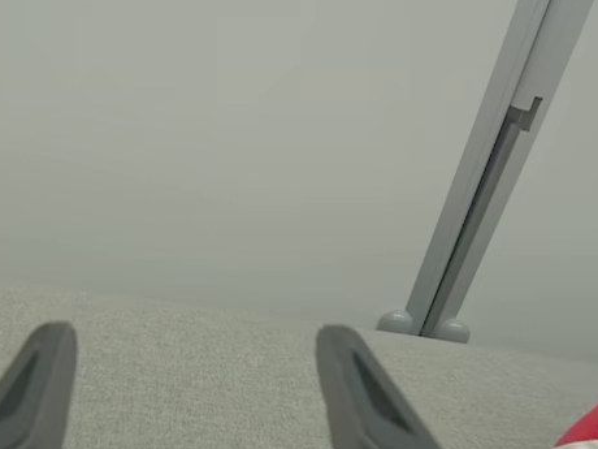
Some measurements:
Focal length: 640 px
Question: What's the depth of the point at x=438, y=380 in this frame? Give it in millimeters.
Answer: The camera is 397mm from the point at x=438, y=380.

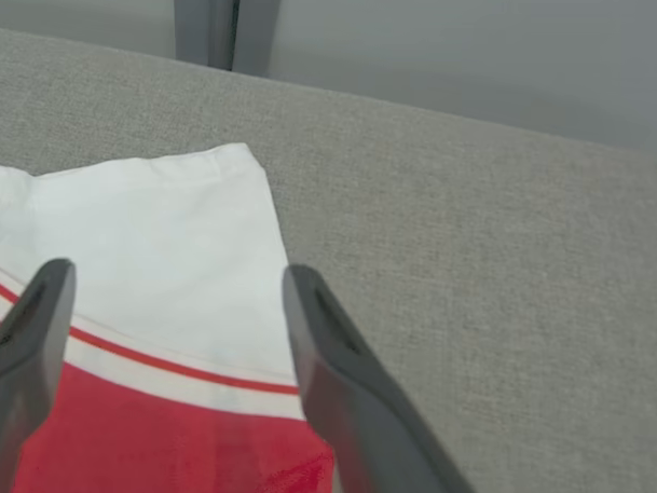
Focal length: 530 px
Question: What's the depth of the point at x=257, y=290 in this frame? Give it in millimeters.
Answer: The camera is 214mm from the point at x=257, y=290.

